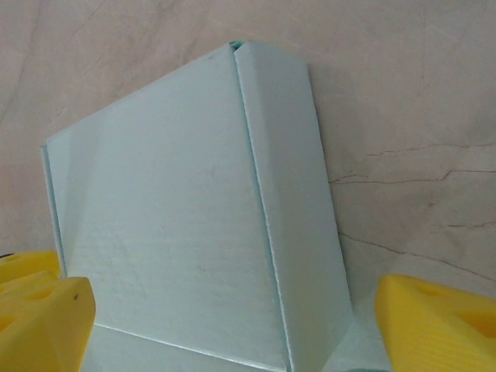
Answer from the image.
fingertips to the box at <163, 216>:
48 millimeters.
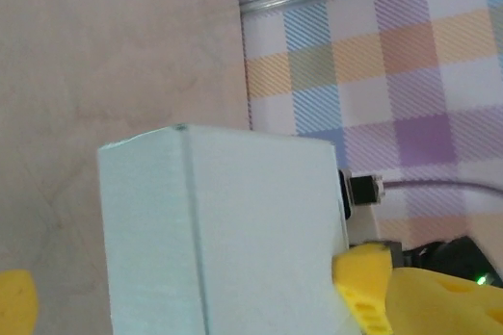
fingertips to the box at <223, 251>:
32 millimeters.
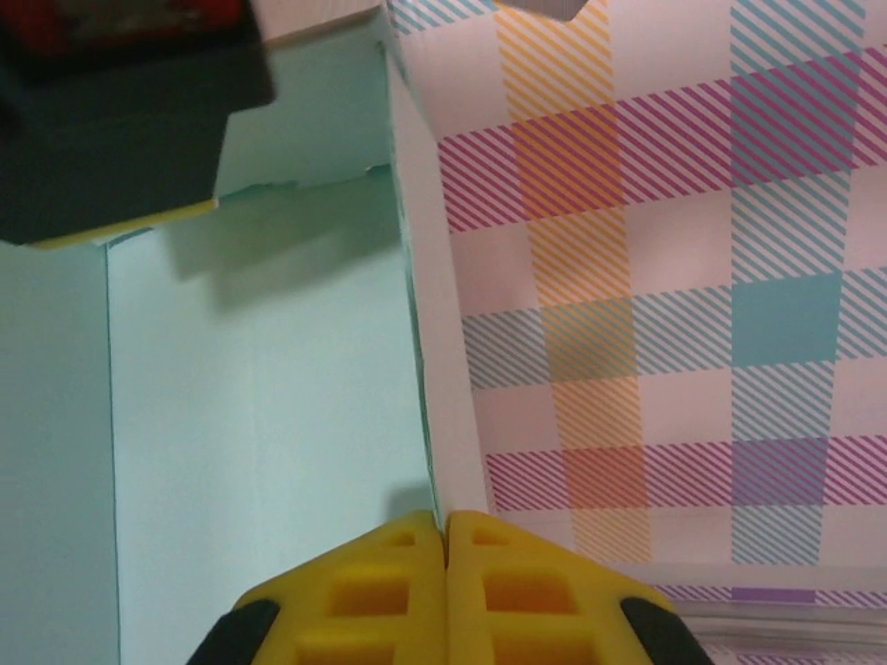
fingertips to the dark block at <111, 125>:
76 millimeters.
